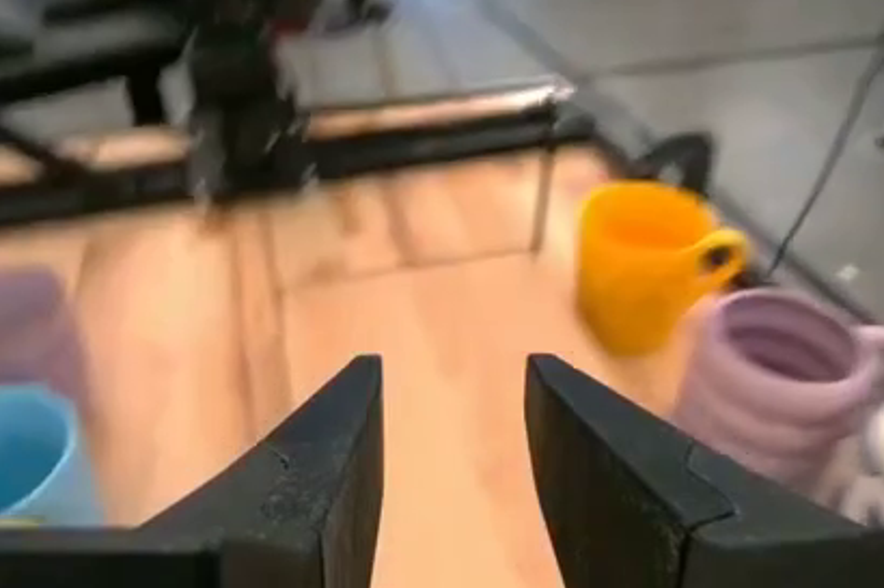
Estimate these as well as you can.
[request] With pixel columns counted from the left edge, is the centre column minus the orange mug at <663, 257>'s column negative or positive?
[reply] negative
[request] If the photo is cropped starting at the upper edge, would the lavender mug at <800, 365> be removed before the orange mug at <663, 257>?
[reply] no
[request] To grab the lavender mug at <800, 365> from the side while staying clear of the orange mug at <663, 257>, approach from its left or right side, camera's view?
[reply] right
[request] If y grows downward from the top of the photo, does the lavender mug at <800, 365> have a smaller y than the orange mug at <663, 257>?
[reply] no
